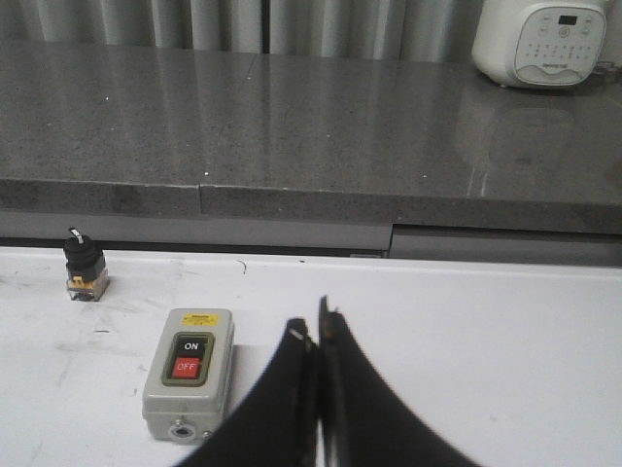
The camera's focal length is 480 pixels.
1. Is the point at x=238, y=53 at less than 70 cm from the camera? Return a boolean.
false
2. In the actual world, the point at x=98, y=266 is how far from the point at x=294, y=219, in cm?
around 21.3 cm
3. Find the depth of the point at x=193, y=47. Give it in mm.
around 1067 mm
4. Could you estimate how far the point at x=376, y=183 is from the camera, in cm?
around 54.9 cm
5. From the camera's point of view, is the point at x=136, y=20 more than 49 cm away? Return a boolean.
true
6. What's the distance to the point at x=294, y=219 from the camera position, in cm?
around 55.2 cm
